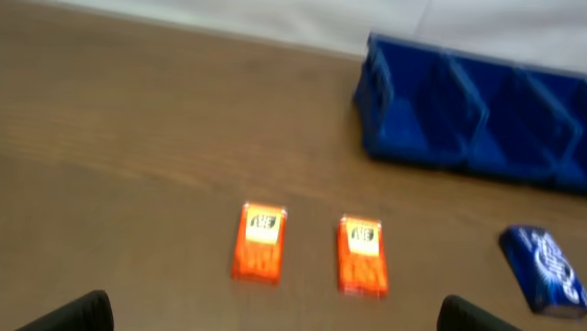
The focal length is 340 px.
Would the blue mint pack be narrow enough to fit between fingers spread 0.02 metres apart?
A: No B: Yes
A: No
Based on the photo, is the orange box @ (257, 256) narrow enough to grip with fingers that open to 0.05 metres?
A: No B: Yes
B: Yes
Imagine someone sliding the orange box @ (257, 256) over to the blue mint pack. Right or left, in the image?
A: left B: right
B: right
